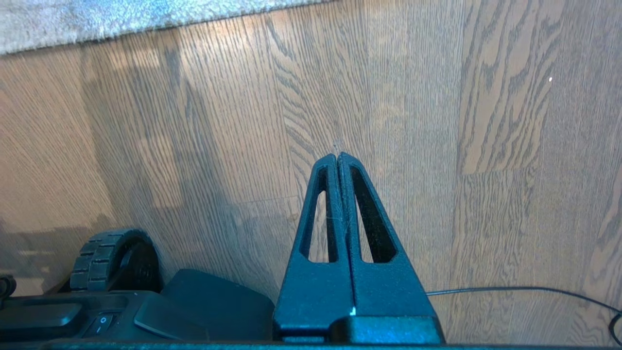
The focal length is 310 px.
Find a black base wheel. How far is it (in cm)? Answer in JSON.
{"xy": [115, 265], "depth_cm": 44.5}
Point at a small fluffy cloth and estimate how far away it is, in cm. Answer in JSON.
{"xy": [42, 23], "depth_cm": 38.4}
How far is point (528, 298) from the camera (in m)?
0.592
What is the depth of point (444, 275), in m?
0.568
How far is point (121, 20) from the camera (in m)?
0.389
